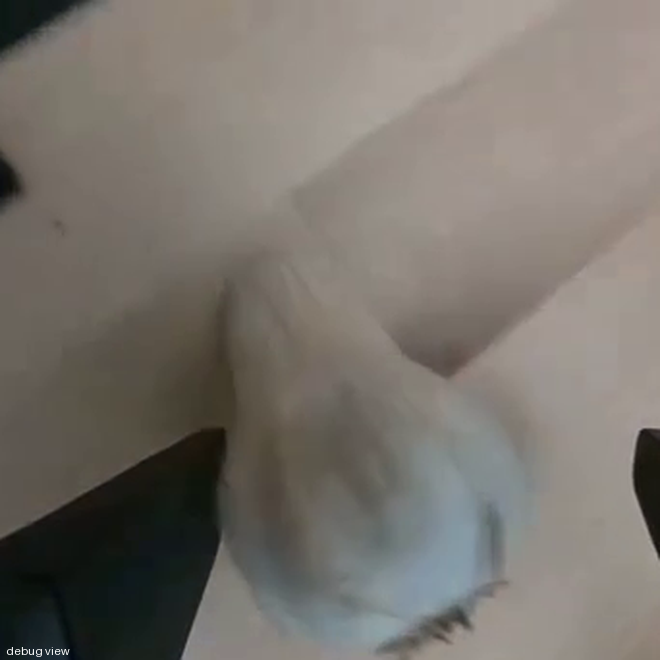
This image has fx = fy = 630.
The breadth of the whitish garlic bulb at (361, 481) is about 5 cm.
